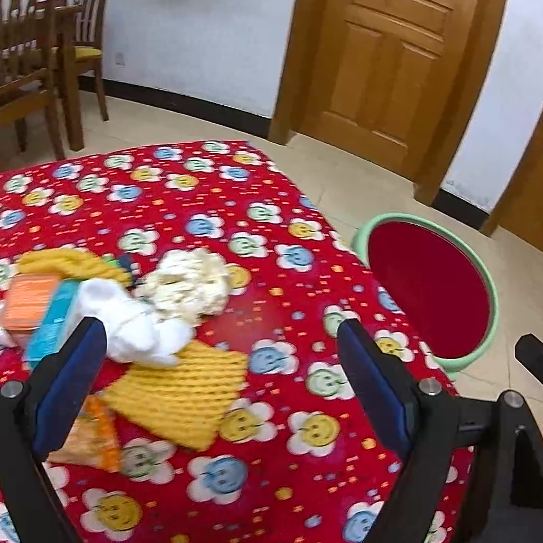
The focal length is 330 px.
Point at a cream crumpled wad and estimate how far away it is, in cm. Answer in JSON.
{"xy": [188, 282], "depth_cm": 23.1}
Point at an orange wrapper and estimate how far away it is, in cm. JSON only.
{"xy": [93, 438], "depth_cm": 15.4}
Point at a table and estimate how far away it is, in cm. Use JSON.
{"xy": [175, 195], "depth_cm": 38.1}
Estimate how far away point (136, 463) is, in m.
0.16
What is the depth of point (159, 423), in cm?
16.9
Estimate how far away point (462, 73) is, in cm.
115.3
